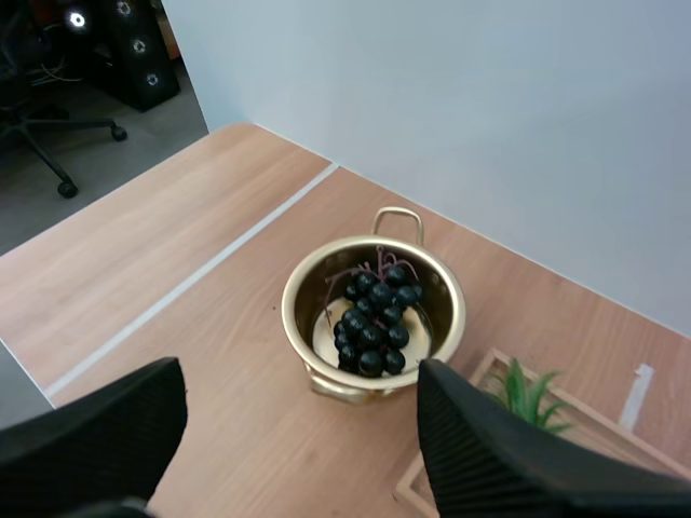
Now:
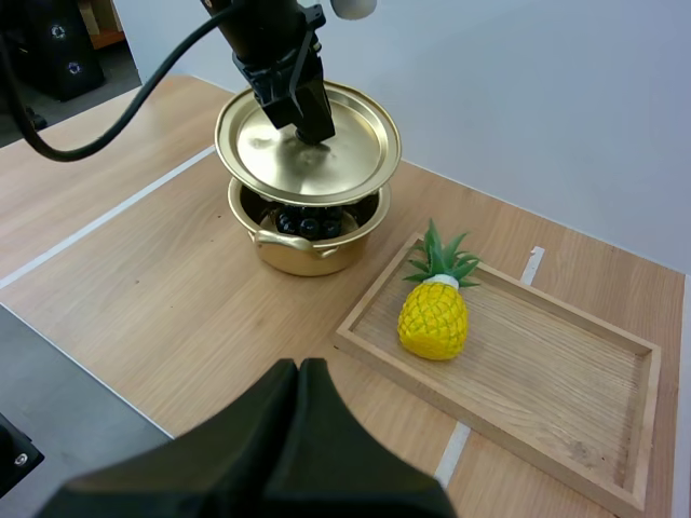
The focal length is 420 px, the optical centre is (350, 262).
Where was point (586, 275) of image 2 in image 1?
out of view
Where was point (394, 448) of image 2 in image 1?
out of view
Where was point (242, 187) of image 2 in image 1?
[297, 295]
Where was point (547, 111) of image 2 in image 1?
[673, 212]
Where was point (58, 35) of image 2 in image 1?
[139, 49]
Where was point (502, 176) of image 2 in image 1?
[602, 269]
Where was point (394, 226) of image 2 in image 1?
[467, 327]
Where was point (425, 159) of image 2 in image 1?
[507, 237]
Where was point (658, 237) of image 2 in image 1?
out of view
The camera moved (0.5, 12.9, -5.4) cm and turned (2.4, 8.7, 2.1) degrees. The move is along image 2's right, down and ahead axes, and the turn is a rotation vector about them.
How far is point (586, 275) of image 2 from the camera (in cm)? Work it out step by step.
Same point in image 1: out of view, so can't triangulate
Estimated depth ≈ 47.2 cm
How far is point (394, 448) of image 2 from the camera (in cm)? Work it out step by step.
Same point in image 1: out of view, so can't triangulate
Estimated depth ≈ 33.2 cm
